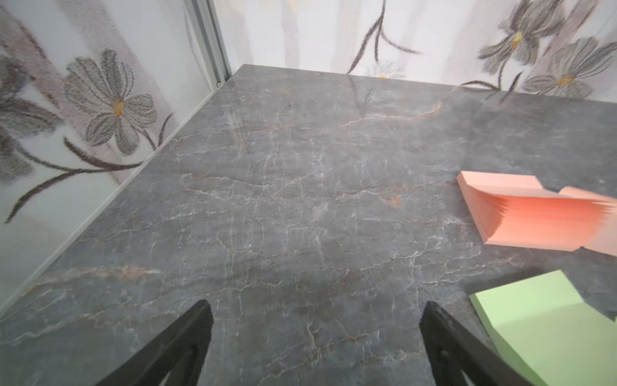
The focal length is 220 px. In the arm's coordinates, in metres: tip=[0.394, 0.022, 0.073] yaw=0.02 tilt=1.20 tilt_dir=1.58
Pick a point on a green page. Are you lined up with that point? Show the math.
Green page: pixel (553, 338)
Spot straight below the gripper: (312, 340)
Error right in the image ≈ 0.157 m
Error up in the image ≈ 0.000 m
Image right, in the arm's axes = (cos(yaw), sin(yaw)) = (cos(0.02), sin(0.02)) = (1.000, 0.020)
Image up, in the arm's axes = (-sin(yaw), cos(yaw)) = (-0.020, 1.000)
Move = error right * image right + error up * image up = 0.157 * (1.000, 0.020) + 0.000 * (-0.020, 1.000) = (0.157, 0.003) m
Target = tip + move = (0.394, 0.022) + (0.157, 0.003) = (0.551, 0.025) m
Length of the move = sqrt(0.157^2 + 0.003^2) = 0.157 m
Lined up (within 0.02 m)? 0.157 >= 0.02, so no
